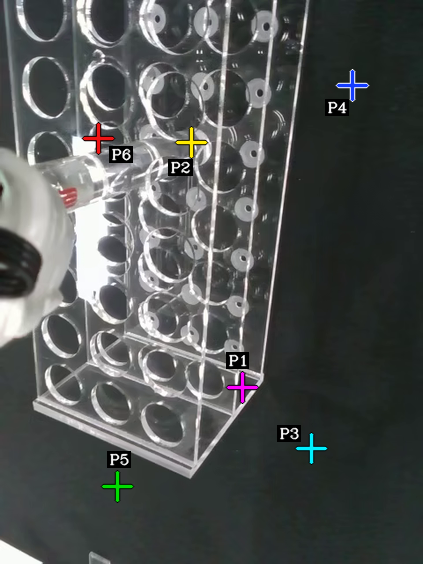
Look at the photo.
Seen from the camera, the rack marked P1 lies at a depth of 25.8 centimetres.
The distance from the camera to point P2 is 20.7 centimetres.
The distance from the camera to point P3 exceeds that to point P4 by 6.5 centimetres.
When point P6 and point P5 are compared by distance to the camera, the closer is point P6.
